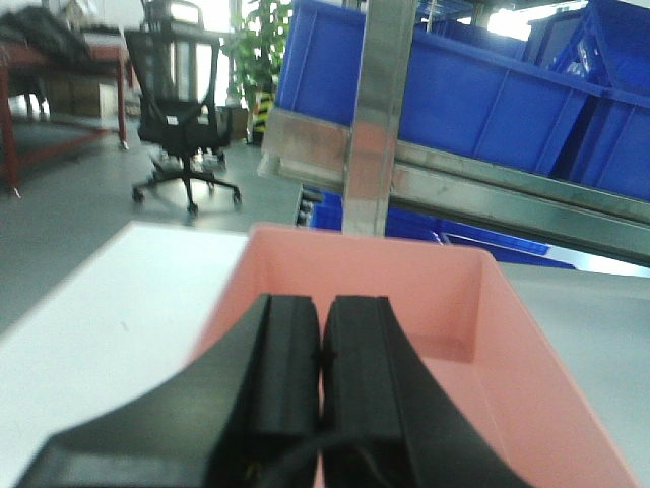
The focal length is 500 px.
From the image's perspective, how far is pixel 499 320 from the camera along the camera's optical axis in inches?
17.57

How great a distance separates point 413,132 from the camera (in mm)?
775

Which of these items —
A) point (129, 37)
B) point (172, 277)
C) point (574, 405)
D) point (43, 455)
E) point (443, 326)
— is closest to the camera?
point (43, 455)

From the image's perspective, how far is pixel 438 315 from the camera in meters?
0.52

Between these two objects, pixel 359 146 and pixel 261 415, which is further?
pixel 359 146

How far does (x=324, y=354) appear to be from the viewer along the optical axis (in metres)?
0.10

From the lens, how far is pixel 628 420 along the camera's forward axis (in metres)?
0.44

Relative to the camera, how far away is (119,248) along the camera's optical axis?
25.32 inches

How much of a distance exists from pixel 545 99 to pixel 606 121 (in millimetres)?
109

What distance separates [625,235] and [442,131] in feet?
1.07

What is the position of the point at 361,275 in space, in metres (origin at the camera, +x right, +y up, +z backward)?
(0.047, -0.054, -0.508)

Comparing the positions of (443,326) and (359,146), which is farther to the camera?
(359,146)

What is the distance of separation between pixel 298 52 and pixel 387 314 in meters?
0.69

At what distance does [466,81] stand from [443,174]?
13.9cm

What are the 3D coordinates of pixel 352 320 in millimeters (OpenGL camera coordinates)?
(8, -20, -101)

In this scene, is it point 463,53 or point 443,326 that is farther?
point 463,53

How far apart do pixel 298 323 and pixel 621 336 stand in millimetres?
593

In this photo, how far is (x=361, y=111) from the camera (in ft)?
2.27

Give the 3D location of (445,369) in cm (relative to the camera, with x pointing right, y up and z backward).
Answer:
(12.1, -13.8, -47.2)

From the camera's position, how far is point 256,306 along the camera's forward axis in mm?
110

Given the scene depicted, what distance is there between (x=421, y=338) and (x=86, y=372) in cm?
31.5

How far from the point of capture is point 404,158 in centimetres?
74.4

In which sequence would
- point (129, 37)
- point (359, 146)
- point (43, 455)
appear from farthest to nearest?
point (129, 37), point (359, 146), point (43, 455)
